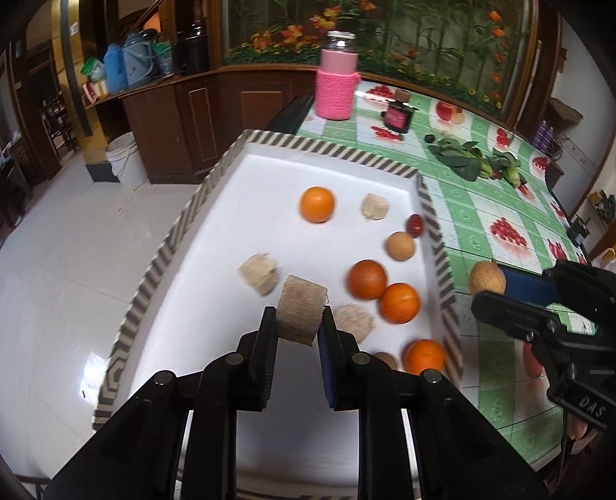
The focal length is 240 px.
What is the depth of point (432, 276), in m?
0.189
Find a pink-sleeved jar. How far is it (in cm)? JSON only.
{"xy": [336, 82], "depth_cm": 34.6}
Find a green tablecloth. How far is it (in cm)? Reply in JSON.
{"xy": [496, 215], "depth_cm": 27.6}
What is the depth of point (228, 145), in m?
1.390
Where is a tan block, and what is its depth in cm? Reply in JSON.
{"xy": [301, 310], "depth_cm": 10.7}
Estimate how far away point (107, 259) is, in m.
1.067
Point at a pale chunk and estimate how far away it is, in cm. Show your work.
Pixel: (374, 206)
Endpoints: (361, 202), (387, 213)
Apparent size = √((387 − 361)² + (213 − 202)²) = 28 px
Physical size ≈ 2.9 cm
Distance from the camera = focal length × physical size / apparent size = 240 × 2.9 / 28 = 24.9 cm
